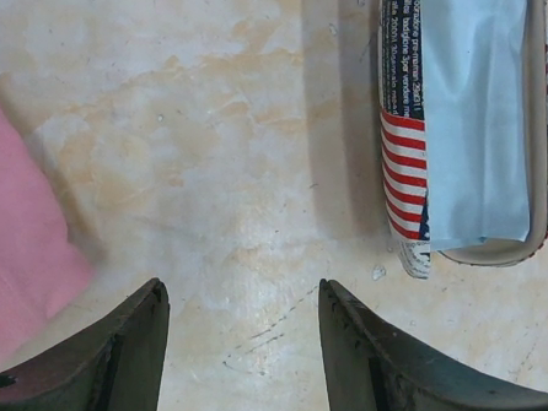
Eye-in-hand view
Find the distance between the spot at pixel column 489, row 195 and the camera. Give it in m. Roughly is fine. Roughly 0.26 metres.
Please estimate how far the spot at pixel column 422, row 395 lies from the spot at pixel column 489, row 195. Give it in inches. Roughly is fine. It comes to 9 inches.
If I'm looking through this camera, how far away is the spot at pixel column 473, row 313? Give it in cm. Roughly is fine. 29 centimetres.
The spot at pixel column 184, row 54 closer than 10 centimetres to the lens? no
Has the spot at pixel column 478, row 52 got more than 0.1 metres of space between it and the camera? yes
